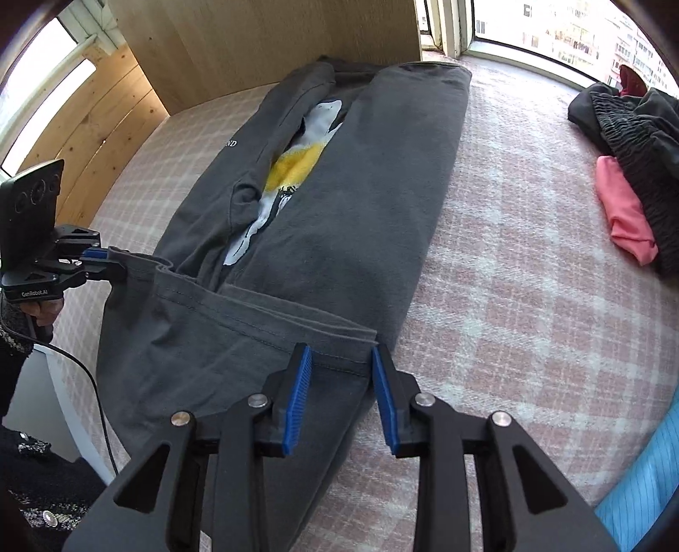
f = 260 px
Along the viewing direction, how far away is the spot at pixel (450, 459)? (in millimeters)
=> Approximately 51 mm
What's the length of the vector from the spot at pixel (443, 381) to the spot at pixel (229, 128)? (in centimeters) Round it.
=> Approximately 37 cm
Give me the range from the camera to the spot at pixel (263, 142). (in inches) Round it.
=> Approximately 9 in
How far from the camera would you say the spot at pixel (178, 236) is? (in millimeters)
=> Approximately 210 mm
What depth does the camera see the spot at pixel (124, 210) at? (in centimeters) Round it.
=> Approximately 30 cm
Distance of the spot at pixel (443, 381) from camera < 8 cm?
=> No
